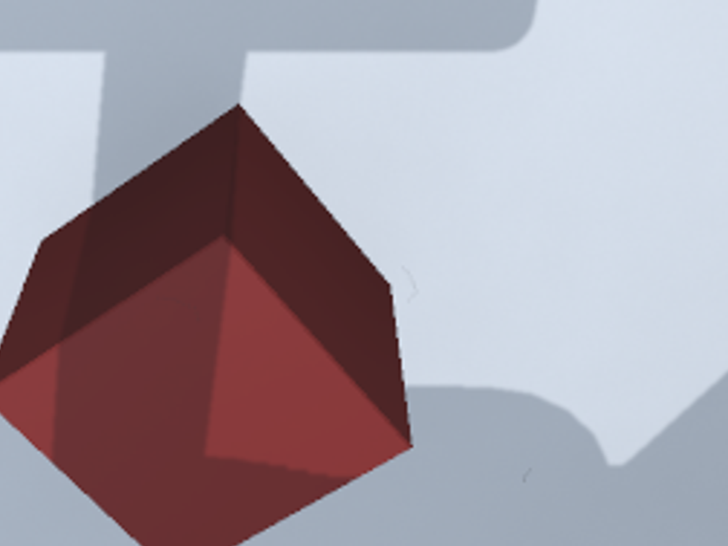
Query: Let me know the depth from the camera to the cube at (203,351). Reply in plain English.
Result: The cube at (203,351) sits about 0.138 metres away.
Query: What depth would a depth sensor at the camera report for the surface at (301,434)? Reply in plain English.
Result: It's 0.145 metres away.
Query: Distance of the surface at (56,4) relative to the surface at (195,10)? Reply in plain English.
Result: About 0.019 metres apart.
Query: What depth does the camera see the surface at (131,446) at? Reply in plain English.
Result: It's about 0.145 metres away.
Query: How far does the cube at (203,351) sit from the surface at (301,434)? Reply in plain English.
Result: Around 0.017 metres, point to point.
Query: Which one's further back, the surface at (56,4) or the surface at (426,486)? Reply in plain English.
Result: The surface at (426,486).
